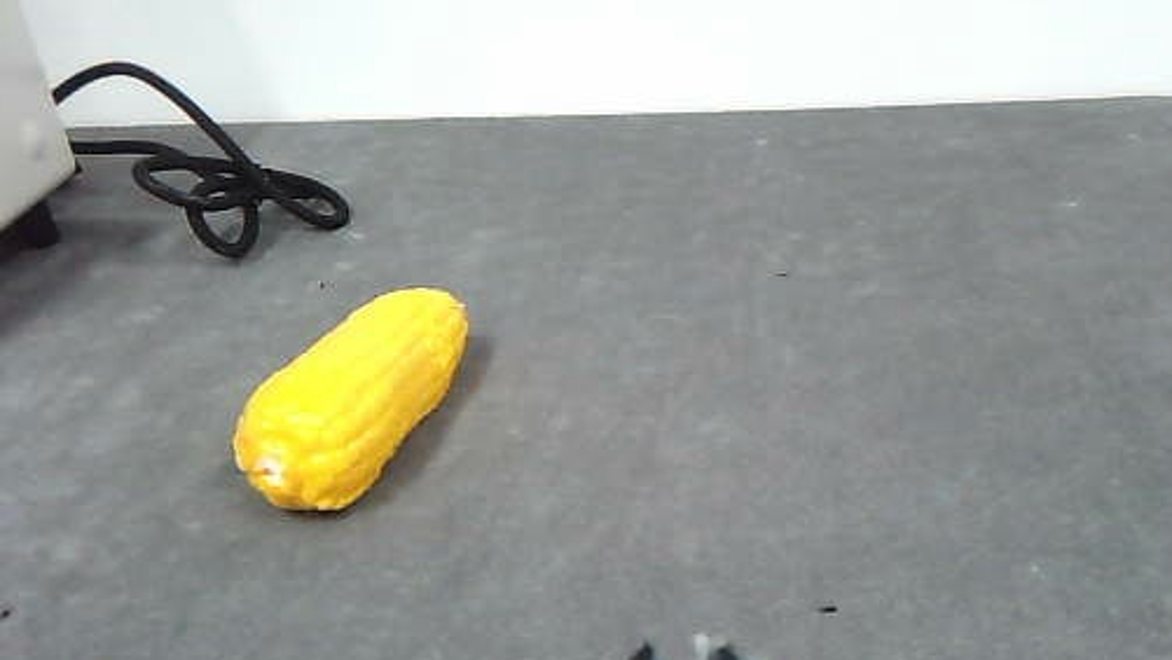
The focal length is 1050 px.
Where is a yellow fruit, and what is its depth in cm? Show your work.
Pixel: (328, 420)
Edges: (309, 346), (401, 439)
Size in pixels = √((401 - 309)² + (439 - 346)²) = 131 px
Physical size ≈ 4.6 cm
Distance = focal length · physical size / size in pixels = 1050 · 4.6 / 131 = 36.9 cm
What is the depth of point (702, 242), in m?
0.547
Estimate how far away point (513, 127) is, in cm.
72.3
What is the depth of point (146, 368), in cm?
44.5
